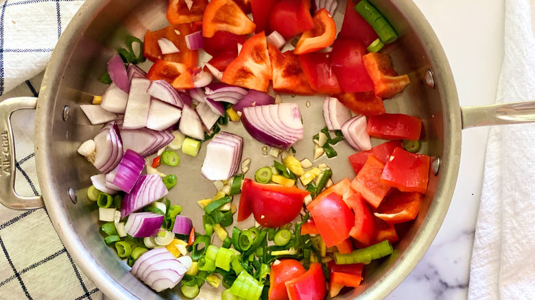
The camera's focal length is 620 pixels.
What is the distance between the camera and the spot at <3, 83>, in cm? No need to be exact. 44 cm from the camera.
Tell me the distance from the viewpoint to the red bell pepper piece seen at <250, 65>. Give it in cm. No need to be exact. It's about 43 cm away.
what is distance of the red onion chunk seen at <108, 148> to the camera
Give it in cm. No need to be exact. Approximately 44 cm.
